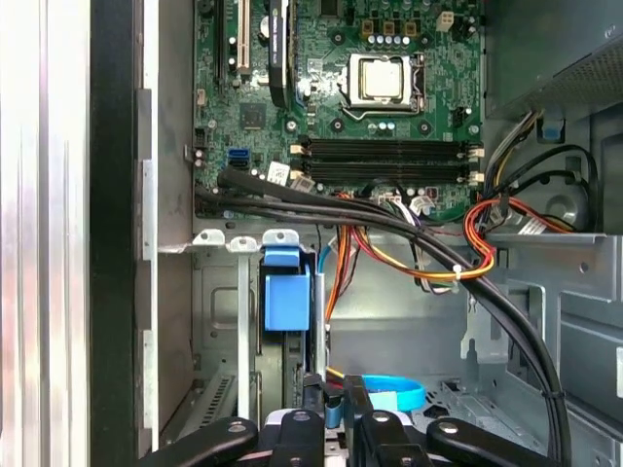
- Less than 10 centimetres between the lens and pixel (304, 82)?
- No
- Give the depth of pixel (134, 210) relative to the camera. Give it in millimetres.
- Approximately 167 millimetres
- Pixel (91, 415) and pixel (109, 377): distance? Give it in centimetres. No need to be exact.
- Approximately 2 centimetres
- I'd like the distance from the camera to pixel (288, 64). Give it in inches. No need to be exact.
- Approximately 11 inches
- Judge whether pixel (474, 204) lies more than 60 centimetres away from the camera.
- No
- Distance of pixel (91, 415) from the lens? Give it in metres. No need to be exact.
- Approximately 0.16 metres
